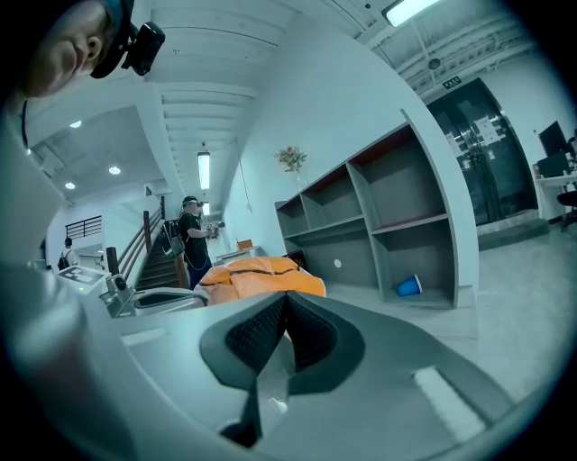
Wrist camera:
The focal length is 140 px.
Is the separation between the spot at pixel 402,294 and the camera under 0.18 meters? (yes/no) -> No
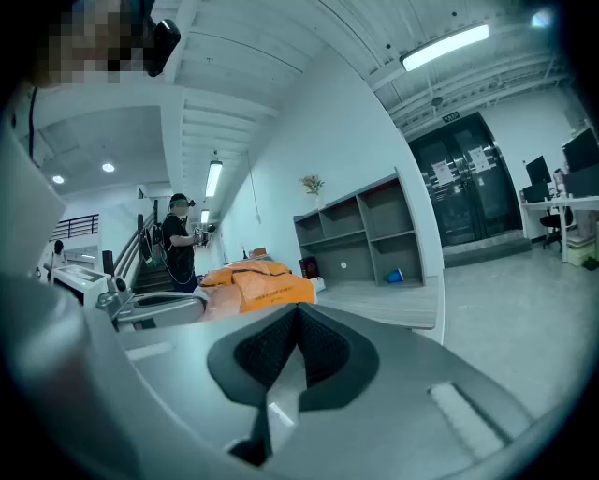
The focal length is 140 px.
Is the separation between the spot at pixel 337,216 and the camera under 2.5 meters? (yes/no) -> Yes
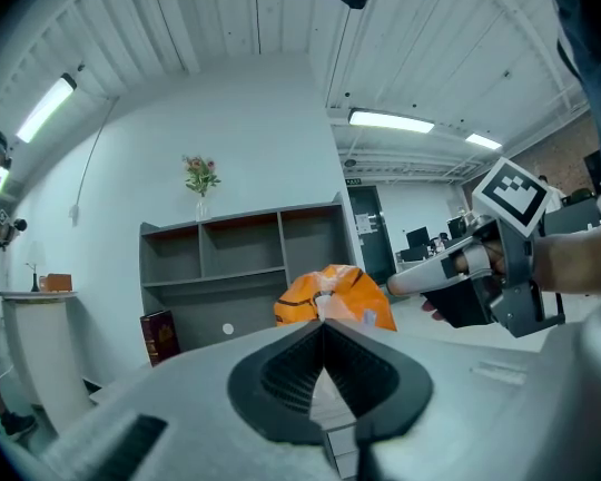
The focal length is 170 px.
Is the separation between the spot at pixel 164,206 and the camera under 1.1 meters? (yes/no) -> Yes
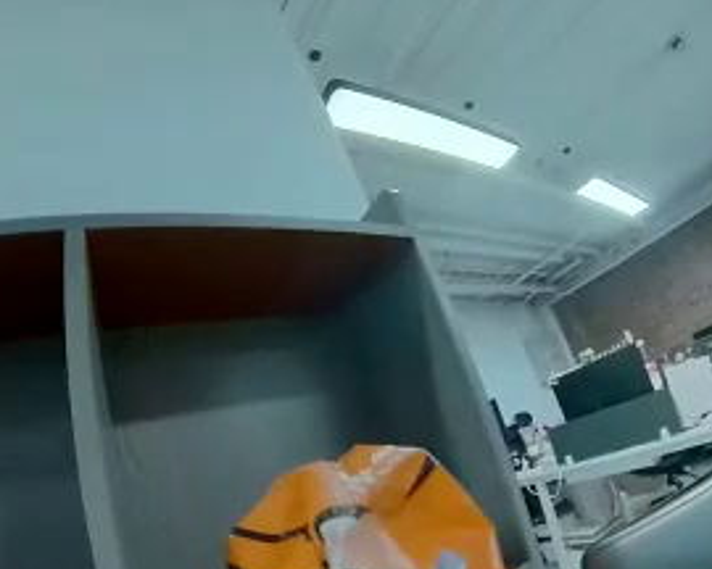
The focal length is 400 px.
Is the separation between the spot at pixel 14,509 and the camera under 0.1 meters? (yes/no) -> No
